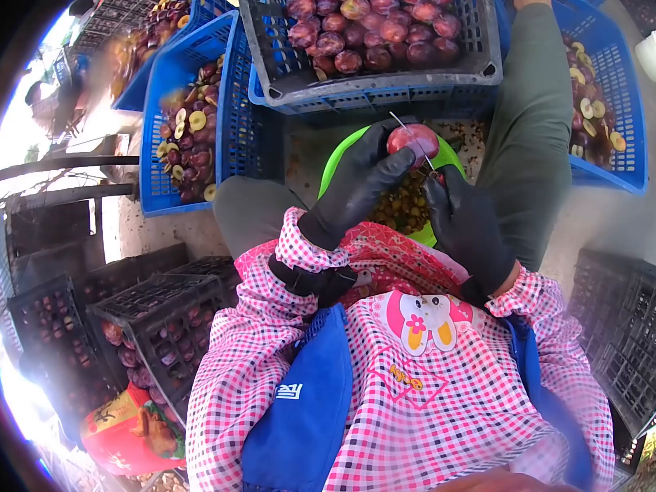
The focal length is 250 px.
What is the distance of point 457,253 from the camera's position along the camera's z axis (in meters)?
0.239

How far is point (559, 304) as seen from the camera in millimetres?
213

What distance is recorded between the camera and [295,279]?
303mm

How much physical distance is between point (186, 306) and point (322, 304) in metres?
0.339

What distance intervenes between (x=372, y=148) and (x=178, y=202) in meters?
0.733

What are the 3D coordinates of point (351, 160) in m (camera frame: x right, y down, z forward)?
(0.022, -0.086, 0.244)

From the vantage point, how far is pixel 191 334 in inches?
19.11

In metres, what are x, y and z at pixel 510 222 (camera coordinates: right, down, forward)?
(0.221, -0.031, 0.247)

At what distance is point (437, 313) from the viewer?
262 millimetres

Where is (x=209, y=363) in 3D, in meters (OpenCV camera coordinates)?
(-0.142, 0.133, 0.246)

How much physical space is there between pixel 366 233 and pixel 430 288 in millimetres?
161

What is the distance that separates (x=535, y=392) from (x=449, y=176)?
0.764 feet

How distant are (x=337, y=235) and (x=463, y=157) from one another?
0.517m

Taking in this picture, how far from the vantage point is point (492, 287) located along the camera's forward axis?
23.8 cm

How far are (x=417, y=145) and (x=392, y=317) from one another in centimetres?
18.5

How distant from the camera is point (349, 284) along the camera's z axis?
1.072ft

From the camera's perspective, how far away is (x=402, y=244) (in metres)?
0.414

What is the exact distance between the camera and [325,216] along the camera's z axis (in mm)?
272
